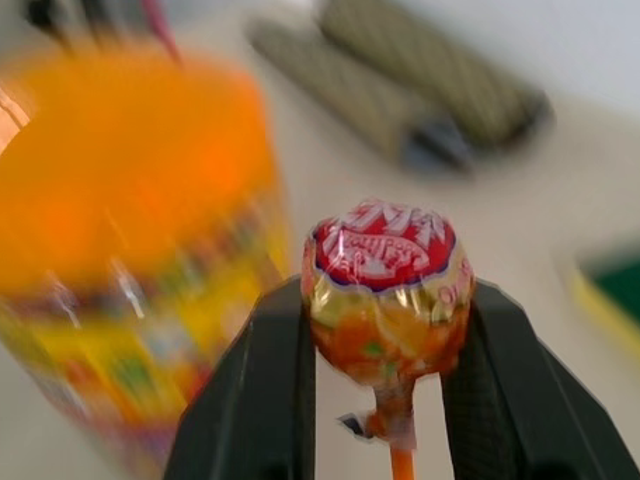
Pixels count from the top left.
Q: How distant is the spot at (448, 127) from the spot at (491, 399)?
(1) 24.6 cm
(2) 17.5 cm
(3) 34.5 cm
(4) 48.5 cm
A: (4) 48.5 cm
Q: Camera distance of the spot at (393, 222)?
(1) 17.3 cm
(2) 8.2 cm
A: (2) 8.2 cm
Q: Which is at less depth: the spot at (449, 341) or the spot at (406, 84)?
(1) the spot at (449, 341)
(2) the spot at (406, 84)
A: (1) the spot at (449, 341)
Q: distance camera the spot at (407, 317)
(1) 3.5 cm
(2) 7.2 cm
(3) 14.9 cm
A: (2) 7.2 cm
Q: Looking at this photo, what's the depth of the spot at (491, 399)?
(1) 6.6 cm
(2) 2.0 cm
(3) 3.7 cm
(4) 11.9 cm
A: (1) 6.6 cm
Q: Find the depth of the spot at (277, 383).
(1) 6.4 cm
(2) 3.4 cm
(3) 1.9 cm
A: (1) 6.4 cm
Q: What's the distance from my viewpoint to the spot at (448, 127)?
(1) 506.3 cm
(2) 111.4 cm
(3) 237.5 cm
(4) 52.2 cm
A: (4) 52.2 cm
